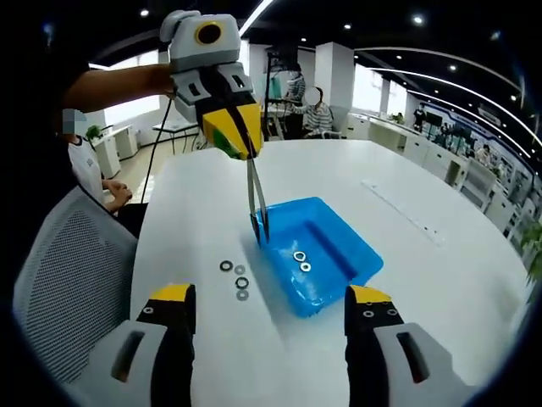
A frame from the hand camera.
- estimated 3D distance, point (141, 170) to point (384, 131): 4304 millimeters
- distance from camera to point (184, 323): 58 millimeters
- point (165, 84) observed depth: 160 millimeters
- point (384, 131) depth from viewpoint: 2574 millimeters
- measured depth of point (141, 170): 2348 millimeters
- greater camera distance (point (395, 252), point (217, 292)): Point (395, 252)
